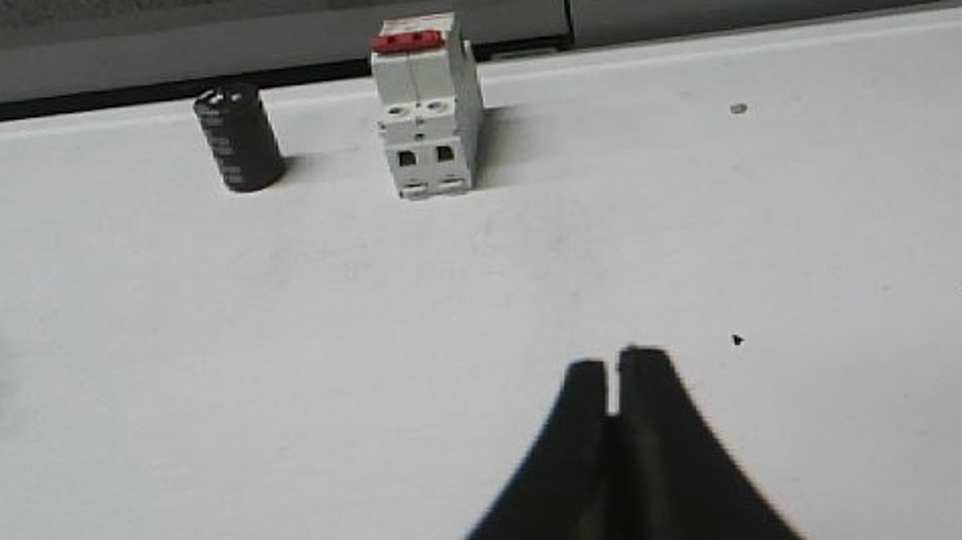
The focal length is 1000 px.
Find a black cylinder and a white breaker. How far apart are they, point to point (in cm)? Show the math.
Black cylinder: pixel (236, 139), depth ≈ 47.5 cm
White breaker: pixel (427, 110), depth ≈ 44.7 cm
Offset across the image ≈ 9.6 cm
Depth offset = 47.5 − 44.7 = 2.8 cm
Total distance = √(offset across the image² + depth offset²) = √(9.6² + 2.8²) = 10.0 cm
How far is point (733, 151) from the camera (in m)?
0.467
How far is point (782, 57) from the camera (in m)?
0.539
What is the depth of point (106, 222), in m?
0.485
